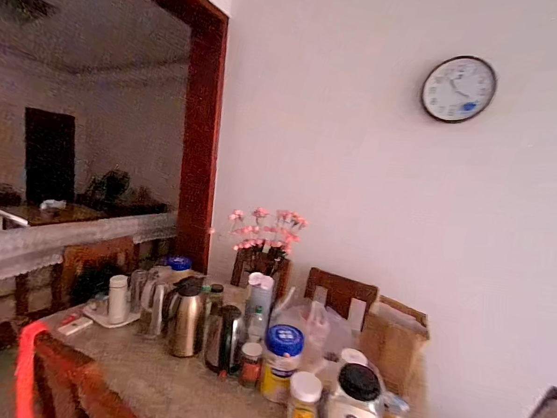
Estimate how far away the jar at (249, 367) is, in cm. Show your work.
Opposite edges: (253, 342), (247, 387)
True span ≈ 15.8 cm
Apparent span = sqrt((253 - 247)^2 + (387 - 342)^2) = 45 px
Focal length ≈ 280 px
Distance from the camera = focal length * true span / apparent span = 280 * 15.8 / 45 = 98.3 cm
